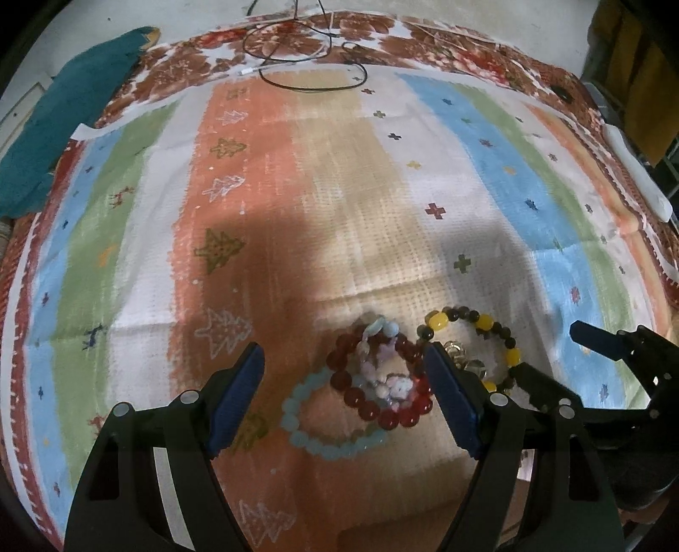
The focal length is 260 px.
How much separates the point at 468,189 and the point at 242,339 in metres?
0.248

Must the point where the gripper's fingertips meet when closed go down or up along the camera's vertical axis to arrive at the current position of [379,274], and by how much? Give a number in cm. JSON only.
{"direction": "up", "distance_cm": 3.9}

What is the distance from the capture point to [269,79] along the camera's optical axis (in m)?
0.313

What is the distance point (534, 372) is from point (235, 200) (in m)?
0.258

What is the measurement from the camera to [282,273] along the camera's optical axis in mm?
186

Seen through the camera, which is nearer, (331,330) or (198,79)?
(331,330)

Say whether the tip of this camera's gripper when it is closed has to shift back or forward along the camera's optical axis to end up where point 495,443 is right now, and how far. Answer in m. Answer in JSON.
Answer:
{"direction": "back", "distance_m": 0.078}

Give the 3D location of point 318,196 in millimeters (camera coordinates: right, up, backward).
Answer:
(-22, 72, -217)

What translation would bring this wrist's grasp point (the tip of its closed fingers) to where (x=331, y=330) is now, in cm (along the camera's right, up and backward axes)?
(-0.8, 0.2, -4.1)

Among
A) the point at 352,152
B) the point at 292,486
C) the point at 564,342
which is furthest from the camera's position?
the point at 352,152

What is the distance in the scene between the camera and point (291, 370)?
0.517ft

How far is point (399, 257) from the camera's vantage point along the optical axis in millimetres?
198

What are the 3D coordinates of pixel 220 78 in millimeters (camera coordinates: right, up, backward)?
(-220, 360, -322)

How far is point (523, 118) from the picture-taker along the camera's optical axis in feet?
1.189

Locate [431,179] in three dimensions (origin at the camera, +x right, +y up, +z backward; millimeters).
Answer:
(88, 100, -237)

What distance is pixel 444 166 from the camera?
24.9 cm

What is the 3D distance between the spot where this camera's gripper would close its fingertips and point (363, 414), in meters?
0.050

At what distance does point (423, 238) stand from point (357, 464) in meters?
0.176

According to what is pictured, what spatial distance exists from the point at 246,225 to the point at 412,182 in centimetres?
15.6

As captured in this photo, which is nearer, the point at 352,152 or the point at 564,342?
the point at 564,342

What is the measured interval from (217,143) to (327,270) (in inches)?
8.00

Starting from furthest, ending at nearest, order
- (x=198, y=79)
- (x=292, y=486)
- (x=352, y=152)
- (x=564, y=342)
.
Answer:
(x=198, y=79) → (x=352, y=152) → (x=564, y=342) → (x=292, y=486)

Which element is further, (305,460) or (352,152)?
(352,152)

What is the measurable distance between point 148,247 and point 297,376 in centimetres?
17.0

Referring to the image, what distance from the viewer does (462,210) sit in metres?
0.223

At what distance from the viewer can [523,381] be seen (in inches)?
4.76

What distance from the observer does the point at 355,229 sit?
206 mm
